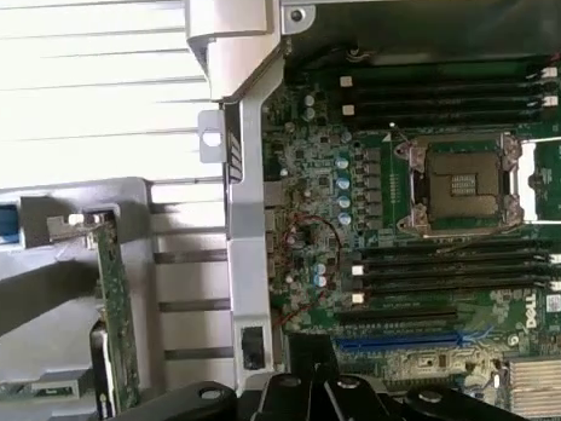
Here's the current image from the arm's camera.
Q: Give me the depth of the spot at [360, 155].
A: It's about 35.6 centimeters away.
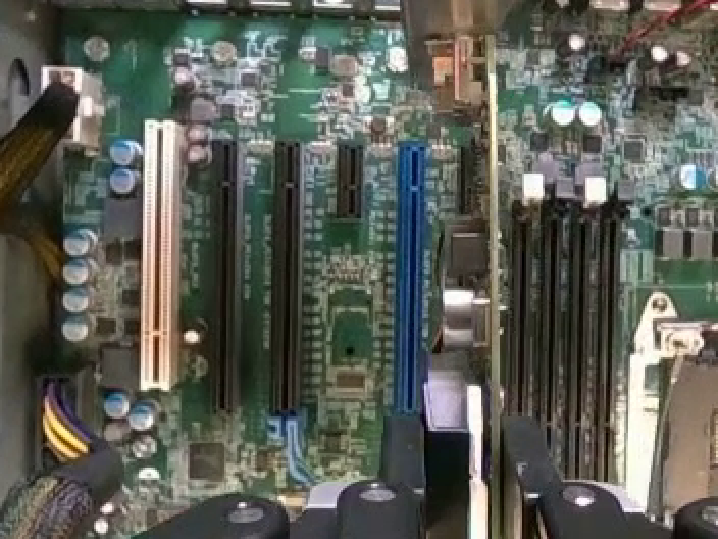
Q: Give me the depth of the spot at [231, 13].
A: It's about 26.9 centimeters away.
